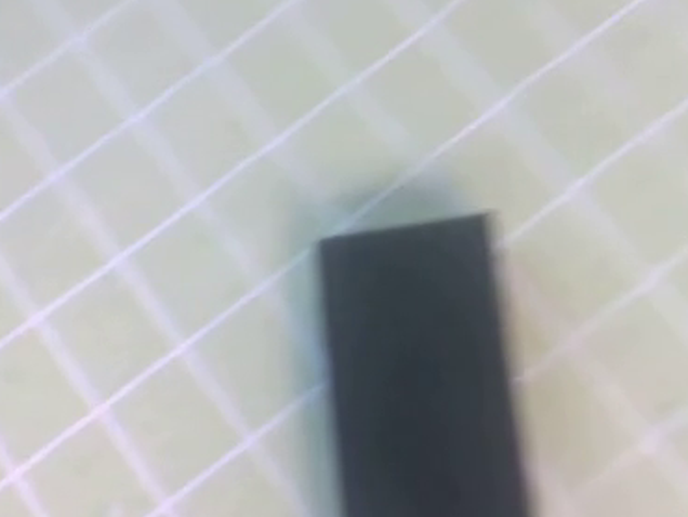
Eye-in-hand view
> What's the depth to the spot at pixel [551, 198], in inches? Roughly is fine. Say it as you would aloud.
Nineteen inches.
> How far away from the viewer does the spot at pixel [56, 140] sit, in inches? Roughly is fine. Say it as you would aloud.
Twenty inches.
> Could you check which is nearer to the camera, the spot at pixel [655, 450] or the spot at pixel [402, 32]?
The spot at pixel [655, 450].
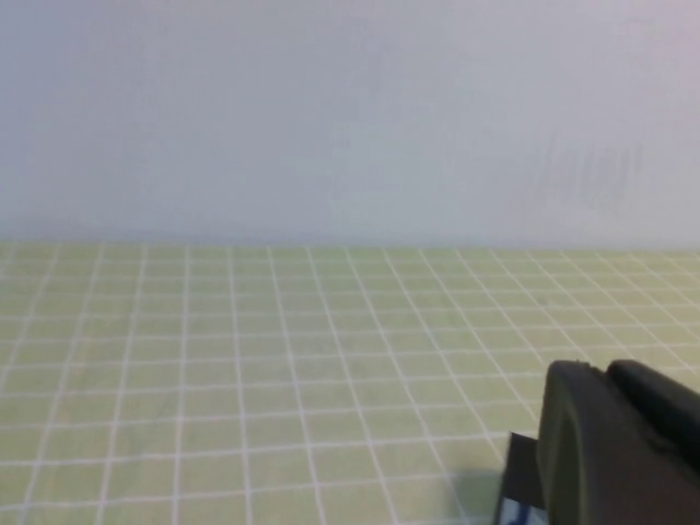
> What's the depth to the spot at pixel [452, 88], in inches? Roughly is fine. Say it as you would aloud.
Thirty-one inches.
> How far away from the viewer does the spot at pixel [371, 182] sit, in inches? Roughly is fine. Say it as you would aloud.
Thirty-two inches.
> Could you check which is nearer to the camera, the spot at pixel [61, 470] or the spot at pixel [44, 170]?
The spot at pixel [61, 470].
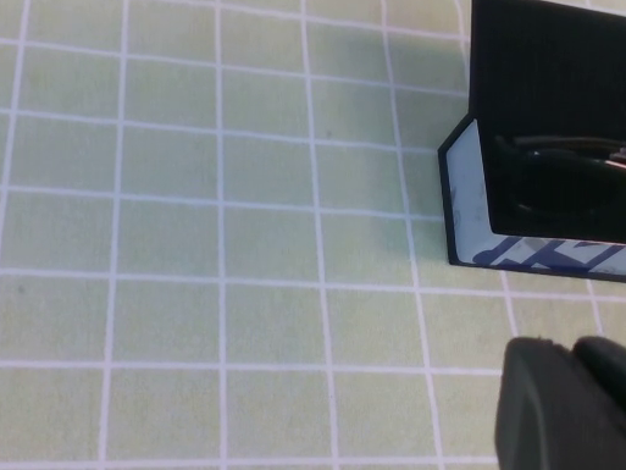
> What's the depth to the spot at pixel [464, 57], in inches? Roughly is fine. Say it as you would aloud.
Seventeen inches.
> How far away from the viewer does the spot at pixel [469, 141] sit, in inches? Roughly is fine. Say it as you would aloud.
Fifteen inches.
